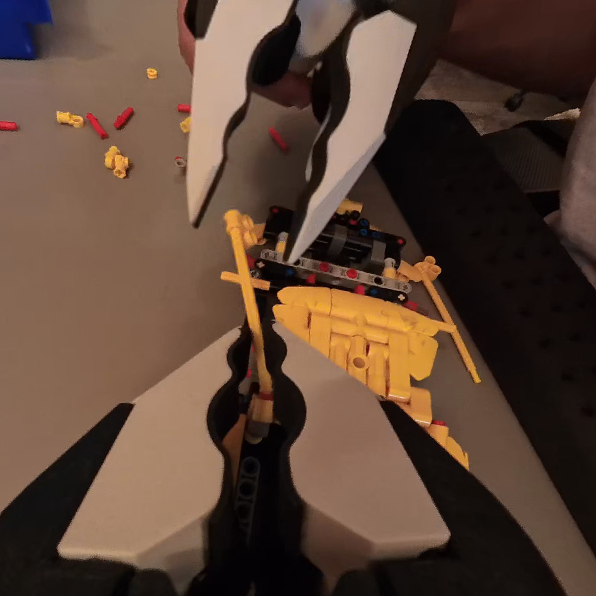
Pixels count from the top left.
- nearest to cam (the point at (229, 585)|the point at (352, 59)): the point at (229, 585)
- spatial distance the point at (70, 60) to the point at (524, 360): 39 cm
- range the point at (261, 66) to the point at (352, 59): 5 cm
